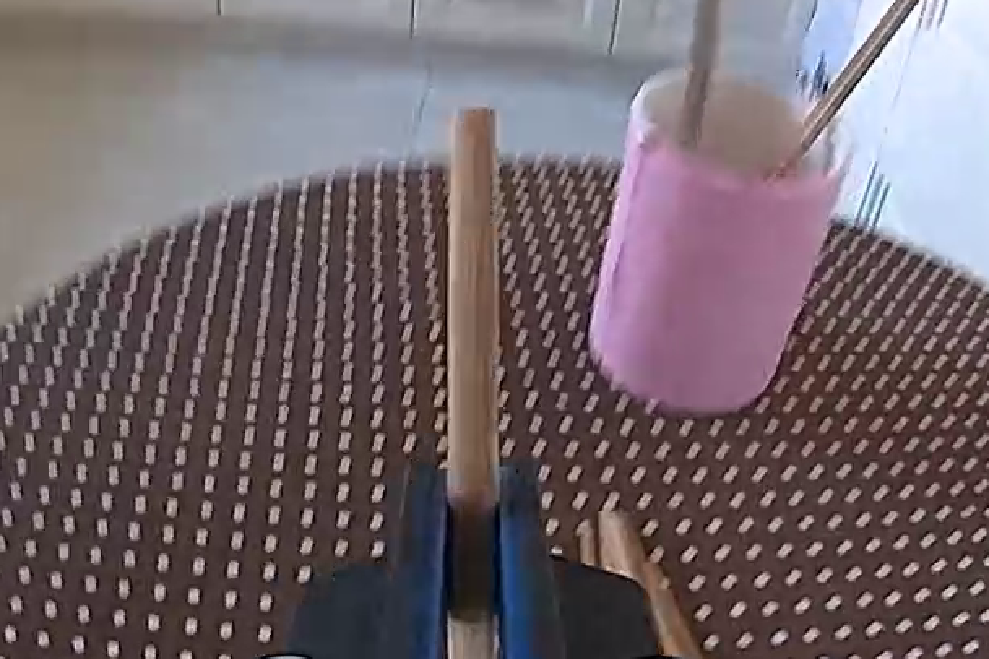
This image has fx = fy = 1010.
Mirror this picture across its horizontal midline: is the pink cup now right or left of centre?
a. left
b. right
b. right
If the image were cropped to keep only x >= width / 2, would the pink cup be cut out?
a. no
b. yes
a. no
Which vertical edge of the picture, left or right, is furthest from the brown polka-dot cloth at (99, 516)?
a. right
b. left
a. right
Which image direction, left or right, takes a centred tool toward the brown polka-dot cloth at (99, 516)?
a. right
b. left
b. left
